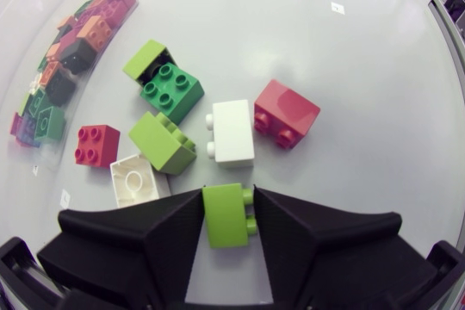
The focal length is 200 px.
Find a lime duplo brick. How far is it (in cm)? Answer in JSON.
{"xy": [226, 226], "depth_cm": 8.5}
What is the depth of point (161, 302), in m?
0.042
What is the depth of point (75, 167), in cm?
14.0
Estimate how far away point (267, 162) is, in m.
0.122
